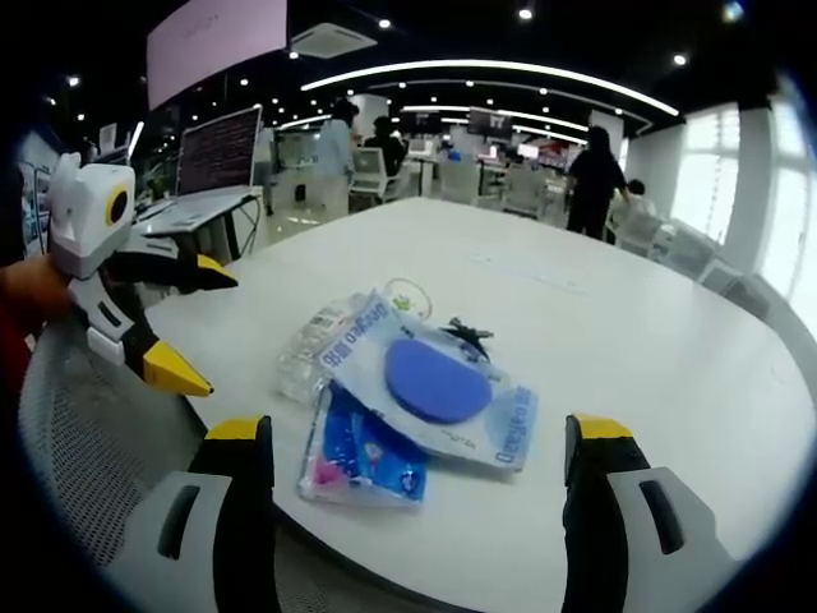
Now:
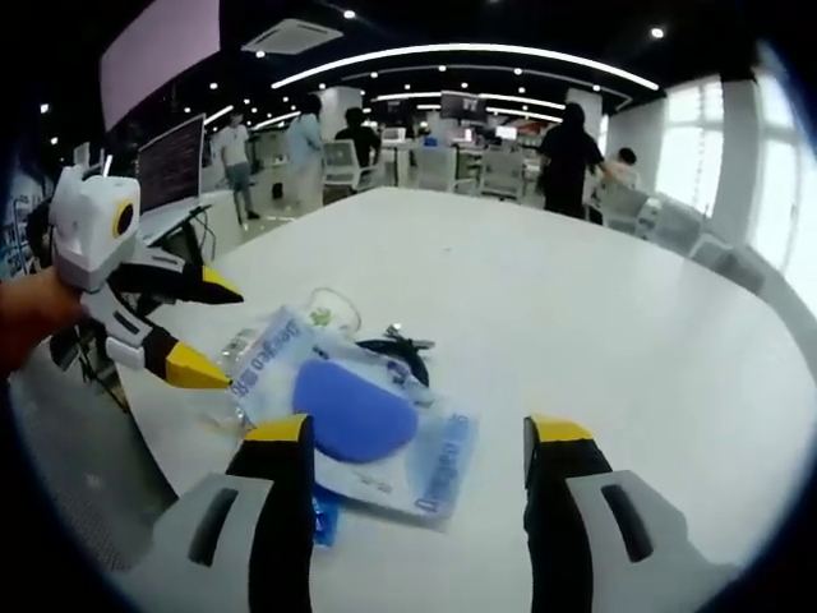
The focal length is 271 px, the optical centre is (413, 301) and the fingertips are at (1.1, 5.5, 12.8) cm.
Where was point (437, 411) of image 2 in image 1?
[505, 385]
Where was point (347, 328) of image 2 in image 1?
[421, 315]
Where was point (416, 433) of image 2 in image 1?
[491, 401]
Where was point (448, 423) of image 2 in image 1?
[515, 393]
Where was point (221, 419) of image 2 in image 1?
[294, 393]
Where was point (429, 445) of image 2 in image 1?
[503, 410]
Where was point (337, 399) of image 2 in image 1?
[425, 370]
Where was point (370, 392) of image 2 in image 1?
[452, 366]
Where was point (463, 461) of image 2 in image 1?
[530, 423]
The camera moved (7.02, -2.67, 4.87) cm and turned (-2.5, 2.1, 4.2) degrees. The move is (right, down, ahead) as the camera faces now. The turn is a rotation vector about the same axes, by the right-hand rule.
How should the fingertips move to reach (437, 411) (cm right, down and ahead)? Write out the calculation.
In image 1: (505, 385)
Lens distortion: too large to triangulate
Depth ≈ 21.4 cm
Right of the camera ≈ 2.0 cm
Down from the camera ≈ 9.3 cm
Offset = (right, down, depth) - fingertips = (2.0, 9.3, 21.4) - (1.1, 5.5, 12.8) = (0.9, 3.8, 8.6) cm
Would closing now pinch that exact spot? no
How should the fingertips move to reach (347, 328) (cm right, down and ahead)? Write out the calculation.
In image 1: (421, 315)
Lens distortion: small
Without the rotation = (421, 315) rotated by (2.5, -2.1, -4.2) degrees = (412, 303)
Shift in x = 412 - 347 = 65 px
Pixels from centre = 412 - 413 = -1 px
Depth = (focal length * move right - pixels from centre * move ahead) / shift = (271 * 7.02 - (-1) * 4.87) / 65 = (1902.42 - (-4.87)) / 65 = 1907.29 / 65 = 29.3 cm
Right of the camera ≈ -7.3 cm
Down from the camera ≈ 3.0 cm
Offset = (right, down, depth) - fingertips = (-7.3, 3.0, 29.3) - (1.1, 5.5, 12.8) = (-8.4, -2.5, 16.5) cm
Would closing now pinch that exact spot? no
